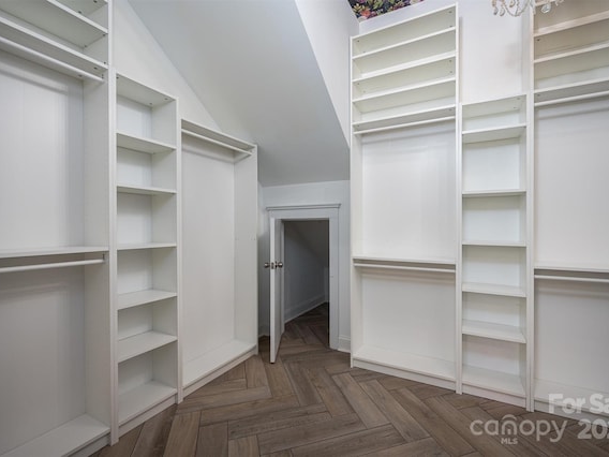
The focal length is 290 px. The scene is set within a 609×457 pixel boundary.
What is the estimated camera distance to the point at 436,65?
2298 millimetres

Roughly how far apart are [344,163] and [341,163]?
33 millimetres

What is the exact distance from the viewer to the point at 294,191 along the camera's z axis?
330 cm

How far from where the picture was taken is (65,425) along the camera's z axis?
5.73 ft

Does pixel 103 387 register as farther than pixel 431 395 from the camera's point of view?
No

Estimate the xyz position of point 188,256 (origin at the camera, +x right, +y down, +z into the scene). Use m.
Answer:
(-1.00, 0.24, 2.54)

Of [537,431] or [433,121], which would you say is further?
[433,121]

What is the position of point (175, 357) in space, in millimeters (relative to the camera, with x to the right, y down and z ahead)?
(-919, 924, 2113)

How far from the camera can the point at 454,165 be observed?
7.82 feet

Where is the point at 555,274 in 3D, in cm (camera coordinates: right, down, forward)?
(179, 32, 199)

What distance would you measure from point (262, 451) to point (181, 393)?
811 mm

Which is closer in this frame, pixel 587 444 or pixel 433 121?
pixel 587 444

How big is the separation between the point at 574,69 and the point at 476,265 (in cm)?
154

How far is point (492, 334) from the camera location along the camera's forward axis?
205 centimetres

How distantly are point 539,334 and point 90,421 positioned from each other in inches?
120

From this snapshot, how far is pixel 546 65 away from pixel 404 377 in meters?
2.59

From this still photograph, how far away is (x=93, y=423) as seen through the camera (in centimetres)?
176

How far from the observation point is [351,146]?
2.60 meters

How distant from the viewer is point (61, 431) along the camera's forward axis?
169cm

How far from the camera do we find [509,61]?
2.17 metres

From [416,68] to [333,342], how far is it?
8.71 ft
